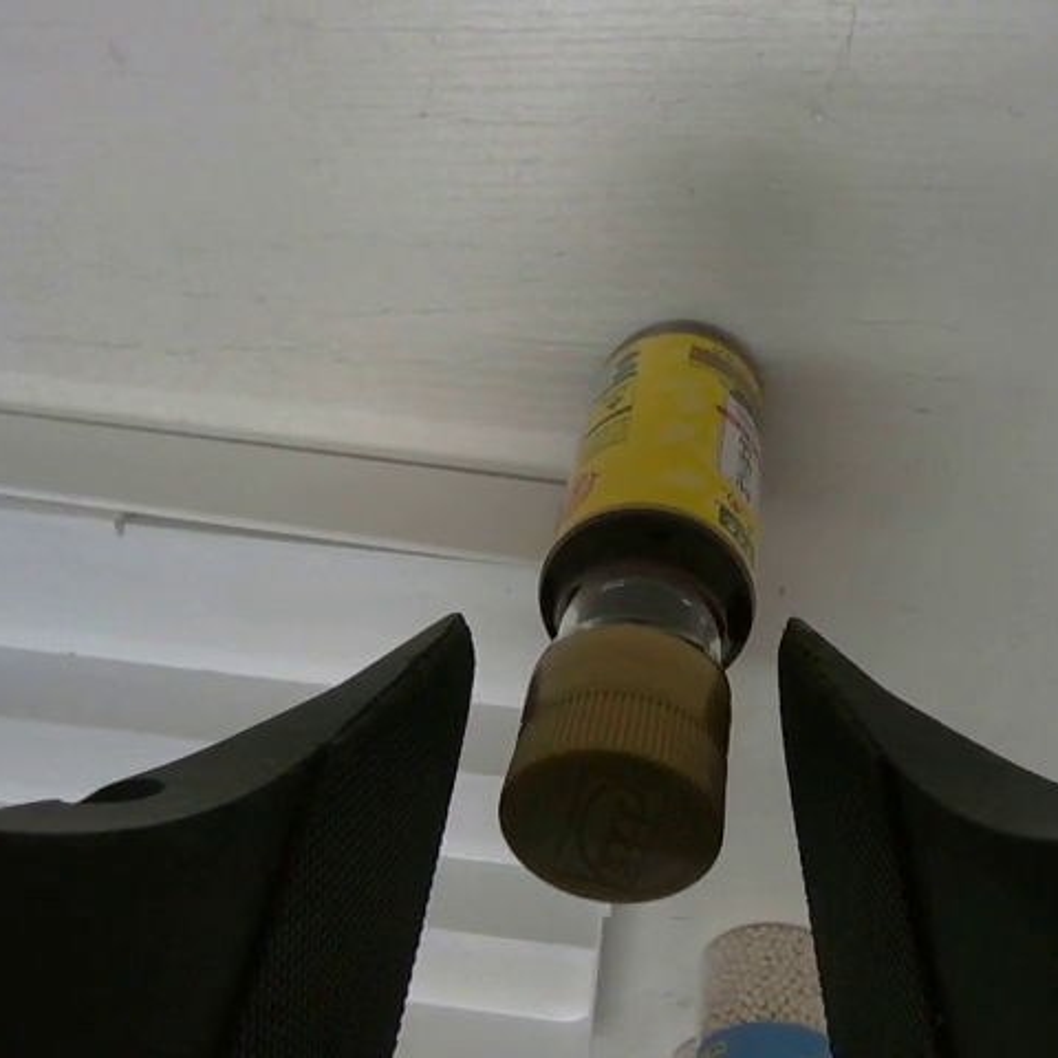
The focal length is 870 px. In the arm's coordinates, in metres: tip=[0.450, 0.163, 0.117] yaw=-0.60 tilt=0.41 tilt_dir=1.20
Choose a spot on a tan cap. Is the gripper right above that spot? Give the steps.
Tan cap: at (618, 776)
Spot straight below the gripper: (623, 638)
Gap right in the image ≈ 0.005 m
Gap up in the image ≈ 0.013 m (as if seen from straight overhead; perspective puts the point's pixel below the landing spot)
Image right, in the arm's axes = (cos(yaw), sin(yaw)) = (cos(-0.60), sin(-0.60)) = (0.825, -0.565)
Image up, in the arm's axes = (-sin(yaw), cos(yaw)) = (0.565, 0.825)
Move = gap right · image right + gap up · image up = 0.005 · (0.825, -0.565) + 0.013 · (0.565, 0.825) = (0.011, 0.008) m
Goal = tip + move = (0.450, 0.163) + (0.011, 0.008) = (0.461, 0.171) m
Length of the move = √(0.011² + 0.008²) = 0.014 m
Lined up (within 0.02 m)? 0.014 < 0.02, so yes
